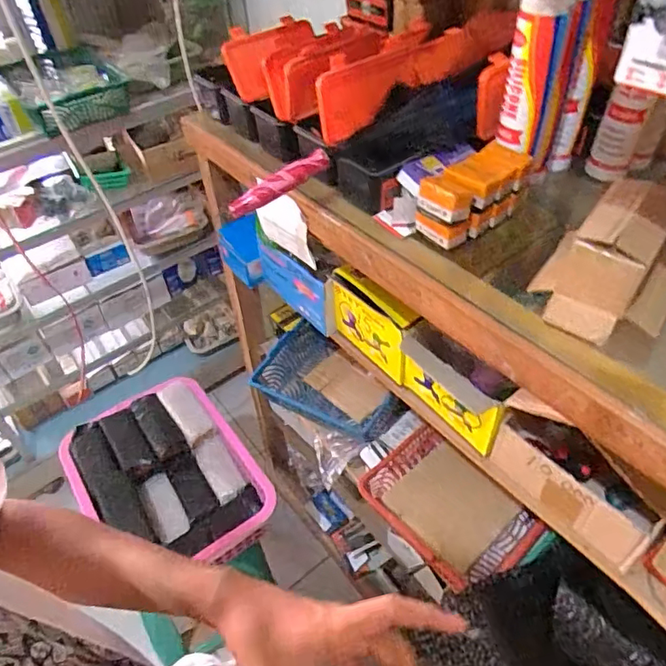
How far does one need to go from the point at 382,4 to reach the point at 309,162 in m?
0.463

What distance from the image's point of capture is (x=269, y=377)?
1116 mm

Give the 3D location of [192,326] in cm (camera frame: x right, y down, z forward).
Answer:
(-47.3, -2.4, 173.4)

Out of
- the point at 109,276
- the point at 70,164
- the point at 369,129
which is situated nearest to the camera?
the point at 369,129

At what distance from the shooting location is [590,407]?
1.466 feet

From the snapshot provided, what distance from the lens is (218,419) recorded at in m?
1.147

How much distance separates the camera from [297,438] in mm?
1337

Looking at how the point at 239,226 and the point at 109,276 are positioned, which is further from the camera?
the point at 109,276

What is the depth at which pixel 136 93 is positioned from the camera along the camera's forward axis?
1.185 meters

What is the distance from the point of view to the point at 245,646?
35.8 centimetres

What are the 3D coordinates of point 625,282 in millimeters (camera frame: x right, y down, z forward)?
(242, -42, 442)

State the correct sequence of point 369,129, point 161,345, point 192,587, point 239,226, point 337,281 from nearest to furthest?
1. point 192,587
2. point 369,129
3. point 337,281
4. point 239,226
5. point 161,345

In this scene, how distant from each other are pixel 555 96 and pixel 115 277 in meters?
1.212

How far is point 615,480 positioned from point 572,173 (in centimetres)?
38.7

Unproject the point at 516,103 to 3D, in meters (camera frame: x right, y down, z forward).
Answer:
(0.192, -0.242, 0.547)

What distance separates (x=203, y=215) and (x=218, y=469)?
0.738 metres

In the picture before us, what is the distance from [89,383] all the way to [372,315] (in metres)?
1.245

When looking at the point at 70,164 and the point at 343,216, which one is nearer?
the point at 343,216

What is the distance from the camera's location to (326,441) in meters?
1.013

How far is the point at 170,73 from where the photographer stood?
3.797 feet

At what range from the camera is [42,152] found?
3.476 feet

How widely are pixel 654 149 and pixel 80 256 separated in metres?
1.295

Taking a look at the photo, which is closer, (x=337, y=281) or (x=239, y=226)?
(x=337, y=281)
